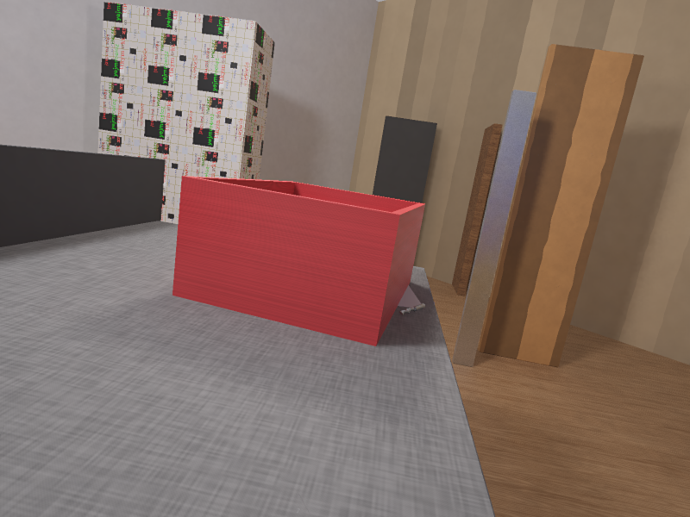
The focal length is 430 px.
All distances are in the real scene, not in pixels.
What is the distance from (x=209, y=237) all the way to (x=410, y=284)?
1.518ft

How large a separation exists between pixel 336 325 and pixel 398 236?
0.139 m

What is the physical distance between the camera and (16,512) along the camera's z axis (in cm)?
23.5

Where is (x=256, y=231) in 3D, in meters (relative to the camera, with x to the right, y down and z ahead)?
(-0.116, -0.036, 0.561)

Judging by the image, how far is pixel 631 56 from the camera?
6.291 feet

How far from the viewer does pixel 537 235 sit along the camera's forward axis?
6.909 ft

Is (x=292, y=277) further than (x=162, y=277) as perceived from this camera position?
No

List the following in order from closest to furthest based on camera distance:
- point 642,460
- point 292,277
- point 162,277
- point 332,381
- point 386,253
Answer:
point 332,381
point 386,253
point 292,277
point 162,277
point 642,460

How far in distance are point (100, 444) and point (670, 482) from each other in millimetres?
1741

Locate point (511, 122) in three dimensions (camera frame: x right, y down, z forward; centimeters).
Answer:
(71.3, -58.0, 182.5)

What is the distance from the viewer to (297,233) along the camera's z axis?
547mm

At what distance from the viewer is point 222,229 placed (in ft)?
1.883

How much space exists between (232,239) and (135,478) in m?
0.344

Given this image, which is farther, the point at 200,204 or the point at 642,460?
the point at 642,460

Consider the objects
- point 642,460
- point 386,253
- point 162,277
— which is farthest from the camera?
point 642,460

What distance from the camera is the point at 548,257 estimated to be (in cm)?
211.8

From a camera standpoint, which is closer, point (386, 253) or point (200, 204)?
point (386, 253)

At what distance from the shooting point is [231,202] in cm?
56.4

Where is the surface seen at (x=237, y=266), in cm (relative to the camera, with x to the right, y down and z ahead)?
(-14.5, 1.1, 57.7)

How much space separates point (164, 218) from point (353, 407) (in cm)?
250.9

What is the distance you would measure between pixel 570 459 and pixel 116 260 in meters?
1.492

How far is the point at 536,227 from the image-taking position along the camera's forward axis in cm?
209.9

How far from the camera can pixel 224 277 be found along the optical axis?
0.584 meters
